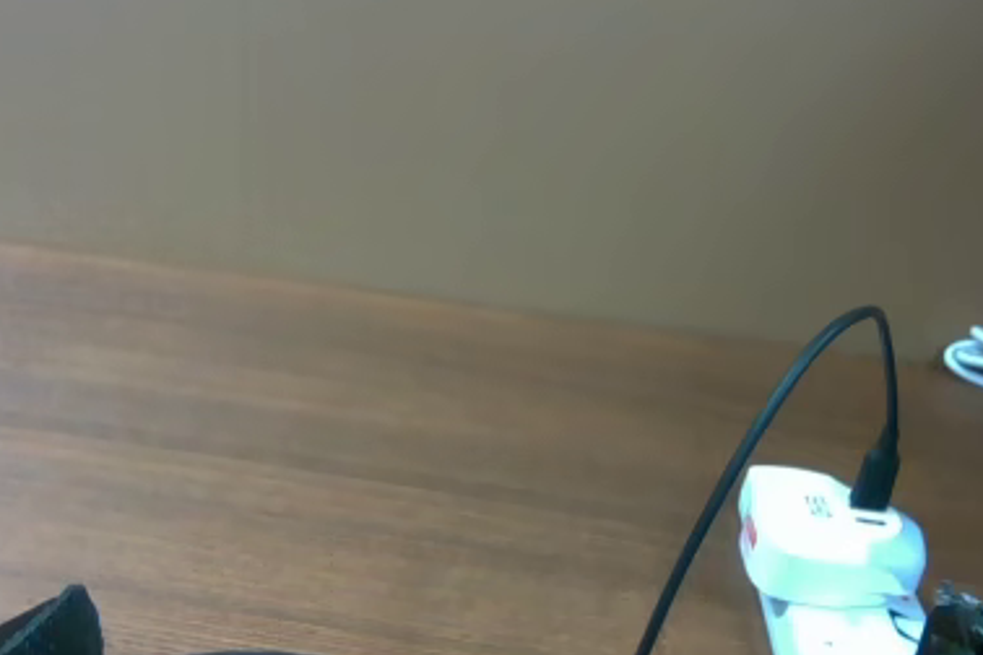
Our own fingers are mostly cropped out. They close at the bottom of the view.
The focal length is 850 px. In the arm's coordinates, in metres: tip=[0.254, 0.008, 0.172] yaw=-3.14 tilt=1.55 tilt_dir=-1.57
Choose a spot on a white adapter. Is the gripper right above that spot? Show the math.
White adapter: at (830, 536)
Spot straight below the gripper: below the image
Offset right in the image ≈ 0.142 m
Offset up in the image ≈ 0.199 m
Image right, in the arm's axes = (cos(yaw), sin(yaw)) = (cos(-3.14), sin(-3.14)) = (-1.000, -0.002)
Image up, in the arm's axes = (-sin(yaw), cos(yaw)) = (0.002, -1.000)
Move = offset right × image right + offset up × image up = 0.142 × (-1.000, -0.002) + 0.199 × (0.002, -1.000) = (-0.142, -0.199) m
Goal = tip + move = (0.254, 0.008) + (-0.142, -0.199) = (0.112, -0.191) m
Length of the move = √((-0.142)² + (-0.199)²) = 0.244 m
Lined up (within 0.02 m)? 0.244 ≥ 0.02, so no
